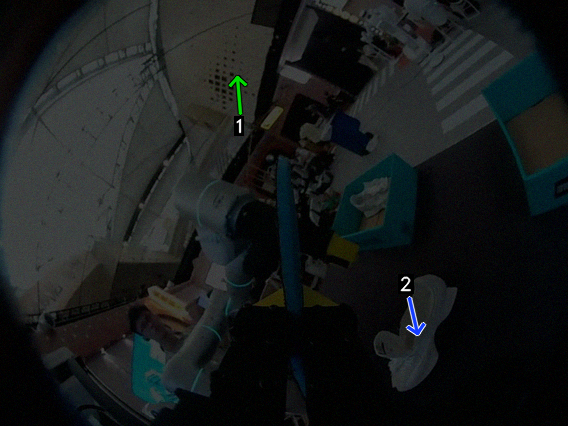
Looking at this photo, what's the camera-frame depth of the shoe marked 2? 9.9 in
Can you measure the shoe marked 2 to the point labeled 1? 285.1 in
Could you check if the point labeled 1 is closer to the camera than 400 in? Yes
